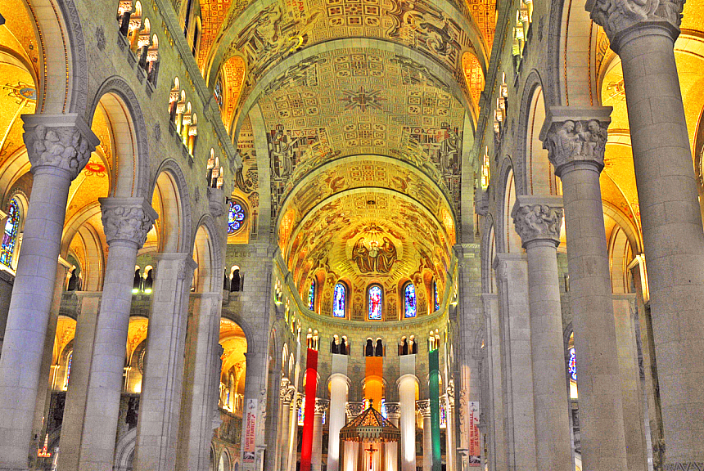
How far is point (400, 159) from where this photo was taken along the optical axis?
118 ft

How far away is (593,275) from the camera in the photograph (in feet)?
37.2

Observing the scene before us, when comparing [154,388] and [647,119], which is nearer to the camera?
[647,119]

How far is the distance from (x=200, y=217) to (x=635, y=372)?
603 inches

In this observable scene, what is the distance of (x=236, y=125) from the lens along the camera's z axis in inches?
1031

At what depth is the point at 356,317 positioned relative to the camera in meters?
50.3

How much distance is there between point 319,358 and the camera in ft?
155

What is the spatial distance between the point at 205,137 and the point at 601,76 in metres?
13.2

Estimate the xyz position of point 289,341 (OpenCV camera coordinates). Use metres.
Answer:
(-3.49, 5.90, 39.47)

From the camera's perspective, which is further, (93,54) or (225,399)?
(225,399)

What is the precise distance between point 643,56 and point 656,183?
5.57 feet

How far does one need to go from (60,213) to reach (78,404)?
385 inches

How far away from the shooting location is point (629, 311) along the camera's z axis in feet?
82.8

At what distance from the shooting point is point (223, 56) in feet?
77.4

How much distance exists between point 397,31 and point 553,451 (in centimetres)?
1839

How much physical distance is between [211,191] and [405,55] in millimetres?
10101

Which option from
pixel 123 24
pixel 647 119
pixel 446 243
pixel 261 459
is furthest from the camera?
pixel 446 243

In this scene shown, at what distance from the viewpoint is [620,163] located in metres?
23.8

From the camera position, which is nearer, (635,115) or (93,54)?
(635,115)

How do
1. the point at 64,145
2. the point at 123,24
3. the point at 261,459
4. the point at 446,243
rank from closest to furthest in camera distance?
1. the point at 64,145
2. the point at 123,24
3. the point at 261,459
4. the point at 446,243

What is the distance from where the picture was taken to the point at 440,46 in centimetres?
2651

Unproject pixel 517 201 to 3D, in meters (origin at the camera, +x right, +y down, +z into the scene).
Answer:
(3.79, -0.78, 16.25)

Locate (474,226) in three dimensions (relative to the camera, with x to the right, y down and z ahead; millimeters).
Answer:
(5425, -421, 31486)
